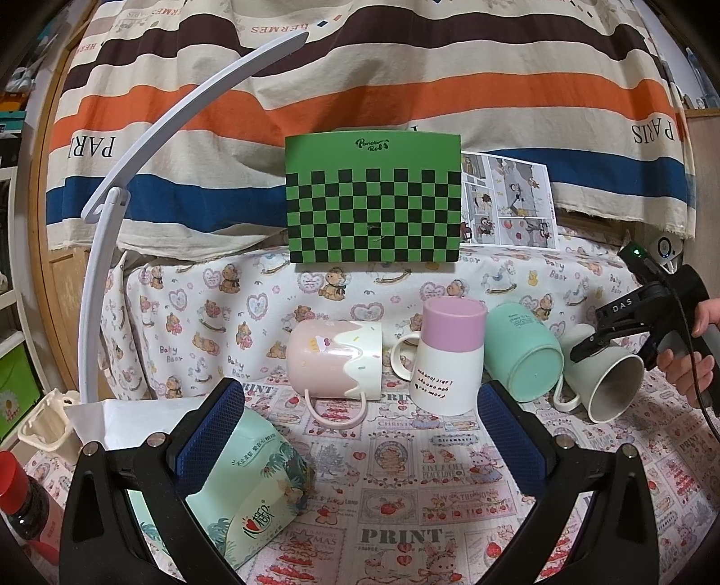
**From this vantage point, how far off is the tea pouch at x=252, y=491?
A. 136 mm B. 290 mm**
A

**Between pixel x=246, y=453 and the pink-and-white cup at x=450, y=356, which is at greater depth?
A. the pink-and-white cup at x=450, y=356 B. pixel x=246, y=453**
A

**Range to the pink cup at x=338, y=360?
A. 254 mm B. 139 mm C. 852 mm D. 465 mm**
A

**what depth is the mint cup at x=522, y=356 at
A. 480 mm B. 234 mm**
B

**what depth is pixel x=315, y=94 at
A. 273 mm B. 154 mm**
A

